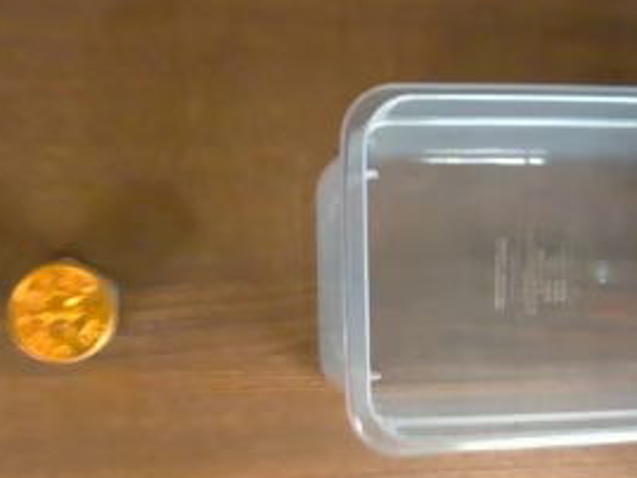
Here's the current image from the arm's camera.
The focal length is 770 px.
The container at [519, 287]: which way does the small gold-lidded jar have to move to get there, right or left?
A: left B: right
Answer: B
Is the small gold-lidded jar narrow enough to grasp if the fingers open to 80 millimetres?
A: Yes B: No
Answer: A
